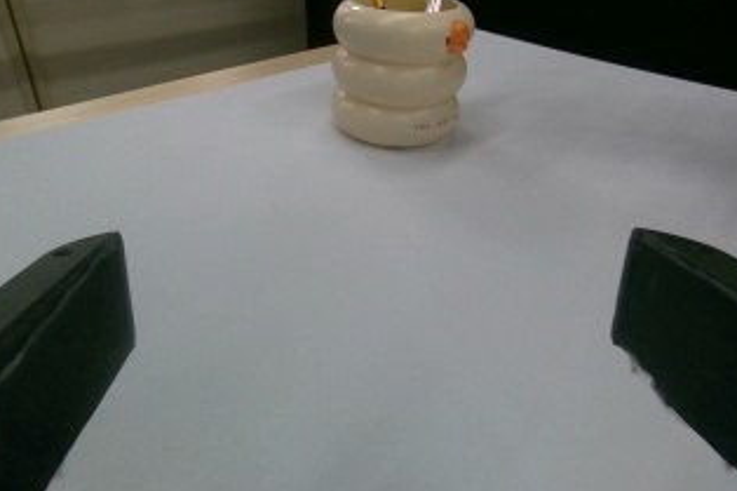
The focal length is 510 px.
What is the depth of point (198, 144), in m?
0.388
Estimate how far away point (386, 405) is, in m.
0.200
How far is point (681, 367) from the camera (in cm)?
7.8
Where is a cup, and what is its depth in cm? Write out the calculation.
Position in the image: (400, 64)
Edges: (331, 65), (465, 72)
Size in pixels = √((465 − 331)² + (72 − 65)²) = 134 px
Actual size ≈ 9.8 cm
Depth = focal length × actual size / size in pixels = 510 × 9.8 / 134 = 37.3 cm
